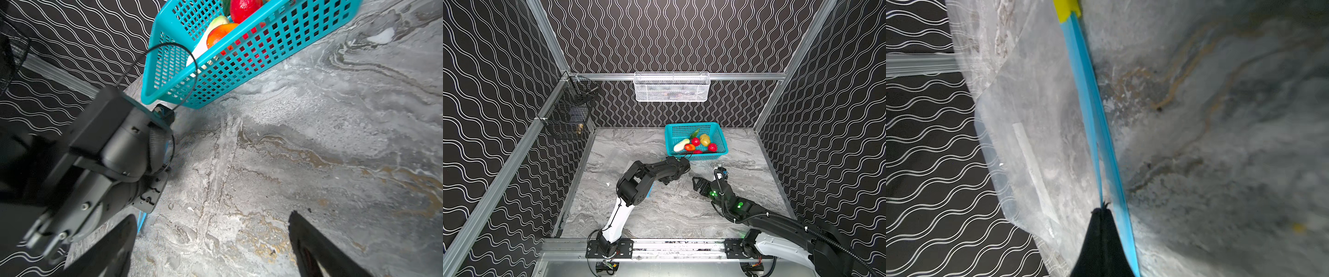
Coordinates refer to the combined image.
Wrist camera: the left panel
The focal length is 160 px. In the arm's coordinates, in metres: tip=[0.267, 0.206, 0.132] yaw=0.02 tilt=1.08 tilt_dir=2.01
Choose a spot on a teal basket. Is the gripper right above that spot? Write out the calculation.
Teal basket: at (240, 60)
Where the gripper would land: (275, 220)
Offset right in the image ≈ 0.005 m, ignoring height (the point only appears left of the landing spot because of the viewpoint)
Offset up in the image ≈ 0.191 m
Image right, in the arm's axes = (cos(yaw), sin(yaw)) = (cos(0.02), sin(0.02)) = (1.000, 0.020)
Image up, in the arm's axes = (-sin(yaw), cos(yaw)) = (-0.020, 1.000)
Move = offset right · image right + offset up · image up = 0.005 · (1.000, 0.020) + 0.191 · (-0.020, 1.000) = (0.001, 0.191) m
New position = tip + move = (0.267, 0.206) + (0.001, 0.191) = (0.268, 0.397) m
Length of the move = √(0.001² + 0.191²) = 0.191 m
Lined up (within 0.02 m)? 0.191 ≥ 0.02, so no
